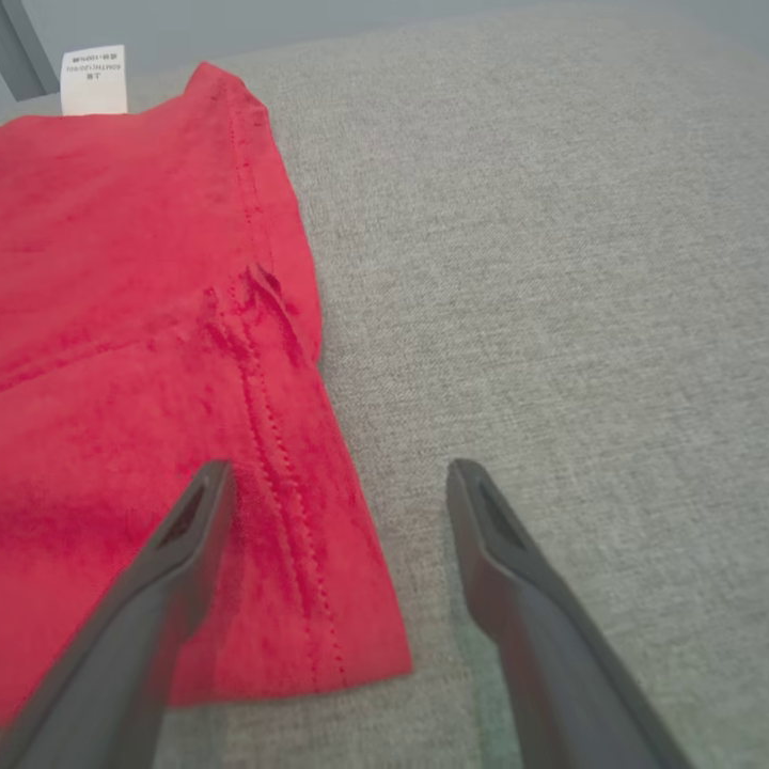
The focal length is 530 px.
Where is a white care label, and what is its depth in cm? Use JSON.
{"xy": [93, 80], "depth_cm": 21.0}
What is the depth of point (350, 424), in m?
0.123
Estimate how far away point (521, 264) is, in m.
0.149
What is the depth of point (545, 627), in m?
0.066
